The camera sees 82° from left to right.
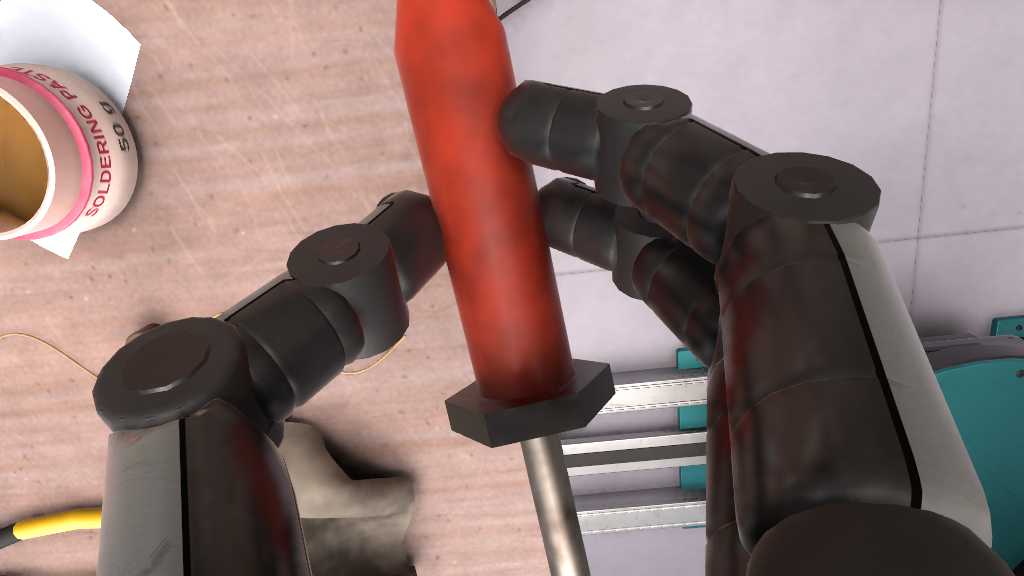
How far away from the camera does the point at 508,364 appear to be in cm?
12.1

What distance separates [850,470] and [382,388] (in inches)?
9.89

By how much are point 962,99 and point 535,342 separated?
2.826 ft

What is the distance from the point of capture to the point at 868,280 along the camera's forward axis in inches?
2.39

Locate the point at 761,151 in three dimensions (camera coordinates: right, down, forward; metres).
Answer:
(0.036, -0.020, 0.084)

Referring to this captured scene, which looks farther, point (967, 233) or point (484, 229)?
point (967, 233)

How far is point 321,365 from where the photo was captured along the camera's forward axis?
101mm

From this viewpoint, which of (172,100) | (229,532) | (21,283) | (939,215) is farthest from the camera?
(939,215)

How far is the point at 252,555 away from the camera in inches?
2.65

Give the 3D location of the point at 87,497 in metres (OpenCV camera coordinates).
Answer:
(-0.214, 0.105, 0.296)

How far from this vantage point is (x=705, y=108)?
2.417ft

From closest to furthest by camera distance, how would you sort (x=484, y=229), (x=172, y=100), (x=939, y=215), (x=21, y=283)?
(x=484, y=229), (x=172, y=100), (x=21, y=283), (x=939, y=215)

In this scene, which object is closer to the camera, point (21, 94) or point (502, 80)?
point (502, 80)

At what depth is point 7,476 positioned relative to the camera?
293 millimetres

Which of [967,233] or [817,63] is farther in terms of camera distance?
[967,233]

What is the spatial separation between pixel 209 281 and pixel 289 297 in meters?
0.19

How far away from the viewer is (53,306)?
0.875 feet

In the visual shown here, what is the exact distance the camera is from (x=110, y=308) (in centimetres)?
26.7

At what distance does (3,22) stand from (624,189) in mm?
271

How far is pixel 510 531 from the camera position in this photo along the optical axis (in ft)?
0.99

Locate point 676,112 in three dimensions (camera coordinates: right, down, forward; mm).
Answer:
(27, -29, 96)

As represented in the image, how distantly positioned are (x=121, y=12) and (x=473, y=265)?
0.689 ft

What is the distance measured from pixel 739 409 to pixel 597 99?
64 mm
